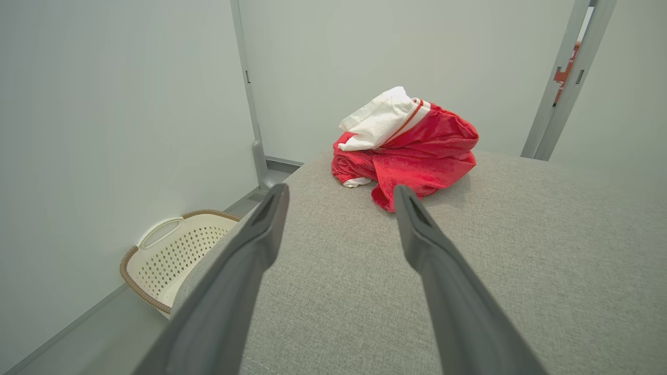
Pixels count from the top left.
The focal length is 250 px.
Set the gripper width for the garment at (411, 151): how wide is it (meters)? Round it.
0.18 meters

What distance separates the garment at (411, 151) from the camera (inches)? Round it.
13 inches

